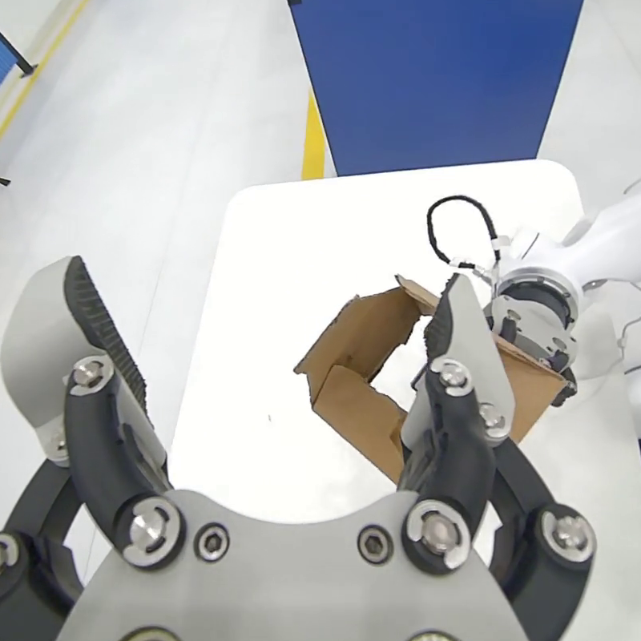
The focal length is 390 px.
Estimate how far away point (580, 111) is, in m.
1.405
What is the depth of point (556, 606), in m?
0.060
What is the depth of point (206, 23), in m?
2.554
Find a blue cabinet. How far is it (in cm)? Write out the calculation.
Pixel: (434, 44)
Edge pixels: (308, 71), (583, 1)
Span in the image = sqrt((583 - 308)**2 + (71 - 1)**2) = 284 px
Actual span ~ 61.7 cm
Depth = focal length * actual span / span in the image = 390 * 61.7 / 284 = 84.7 cm
